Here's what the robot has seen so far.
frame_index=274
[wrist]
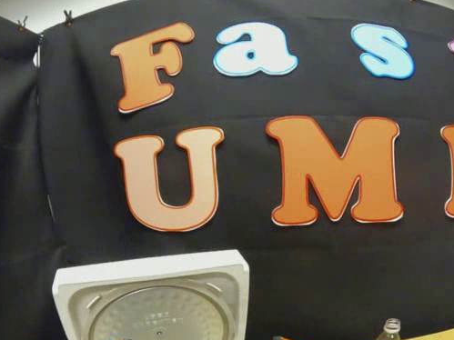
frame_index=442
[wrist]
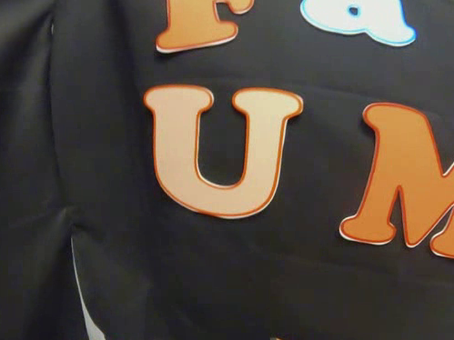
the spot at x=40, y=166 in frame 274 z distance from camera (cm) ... 87.6
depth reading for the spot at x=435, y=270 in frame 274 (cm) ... 57.8
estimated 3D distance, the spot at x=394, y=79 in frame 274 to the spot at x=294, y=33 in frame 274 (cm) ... 30.2
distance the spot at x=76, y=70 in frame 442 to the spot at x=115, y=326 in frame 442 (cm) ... 95.9
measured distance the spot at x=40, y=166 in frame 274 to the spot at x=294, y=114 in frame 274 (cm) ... 84.3
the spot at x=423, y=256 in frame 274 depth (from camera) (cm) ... 58.6
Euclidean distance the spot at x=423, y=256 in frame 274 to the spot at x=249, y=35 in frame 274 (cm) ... 81.4
